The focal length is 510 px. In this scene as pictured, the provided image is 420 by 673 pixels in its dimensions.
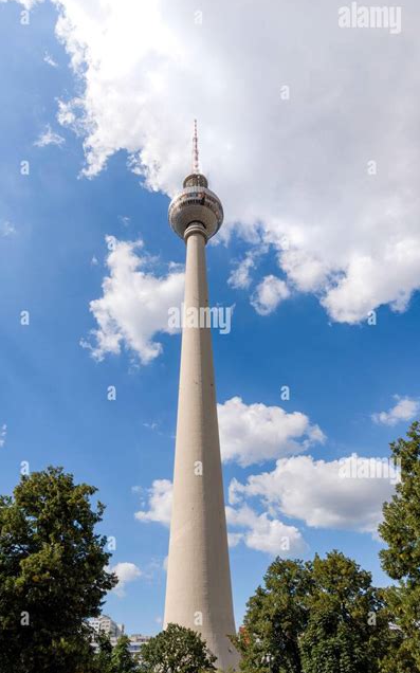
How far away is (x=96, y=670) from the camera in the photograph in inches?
889

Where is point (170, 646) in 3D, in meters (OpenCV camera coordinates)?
(-2.44, 19.19, 31.32)

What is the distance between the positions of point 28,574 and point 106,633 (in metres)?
11.6

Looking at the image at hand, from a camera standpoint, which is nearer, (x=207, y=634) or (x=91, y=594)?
(x=91, y=594)

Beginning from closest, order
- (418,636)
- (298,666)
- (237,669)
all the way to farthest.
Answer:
(418,636) < (298,666) < (237,669)

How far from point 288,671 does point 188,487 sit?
20537 mm

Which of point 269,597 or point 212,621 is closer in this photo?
point 269,597

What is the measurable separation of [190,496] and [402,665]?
996 inches

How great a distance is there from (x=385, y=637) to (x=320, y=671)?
11.9 ft

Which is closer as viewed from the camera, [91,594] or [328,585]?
[91,594]

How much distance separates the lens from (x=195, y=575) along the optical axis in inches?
1629

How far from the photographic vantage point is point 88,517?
24802 mm

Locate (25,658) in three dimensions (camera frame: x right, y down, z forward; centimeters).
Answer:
(-759, 1326, 2064)

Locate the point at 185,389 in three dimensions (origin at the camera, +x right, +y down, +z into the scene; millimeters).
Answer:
(-2450, 5316, 50874)

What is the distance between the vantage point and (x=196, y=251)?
58531 millimetres

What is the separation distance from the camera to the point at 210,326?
180 feet

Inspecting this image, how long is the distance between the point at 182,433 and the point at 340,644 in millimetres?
26572

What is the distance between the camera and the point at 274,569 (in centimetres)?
2994

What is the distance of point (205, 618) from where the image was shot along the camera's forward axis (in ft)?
129

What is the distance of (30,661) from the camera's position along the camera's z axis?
67.8ft

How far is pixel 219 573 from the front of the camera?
42.3 m

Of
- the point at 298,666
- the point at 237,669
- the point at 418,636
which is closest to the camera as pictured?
the point at 418,636

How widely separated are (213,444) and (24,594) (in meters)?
28.3
